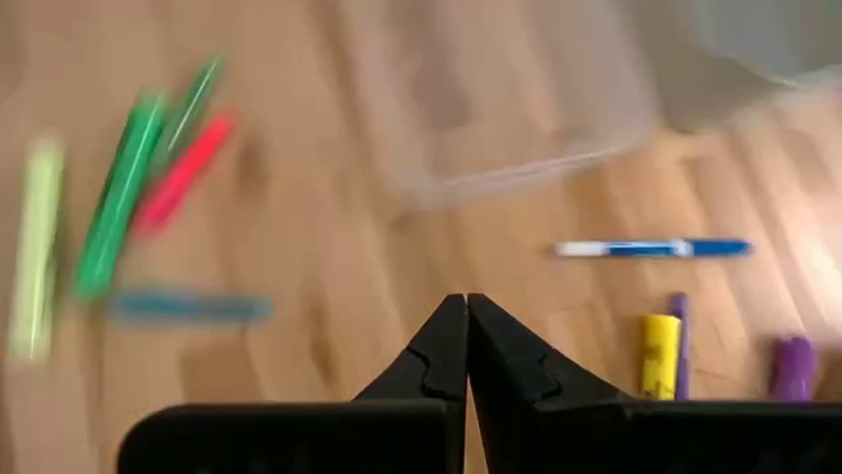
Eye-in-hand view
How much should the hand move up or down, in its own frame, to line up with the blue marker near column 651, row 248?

Down by 0.050 m.

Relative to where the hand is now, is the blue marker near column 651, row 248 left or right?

Right.

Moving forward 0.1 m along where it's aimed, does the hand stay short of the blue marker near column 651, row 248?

Yep.

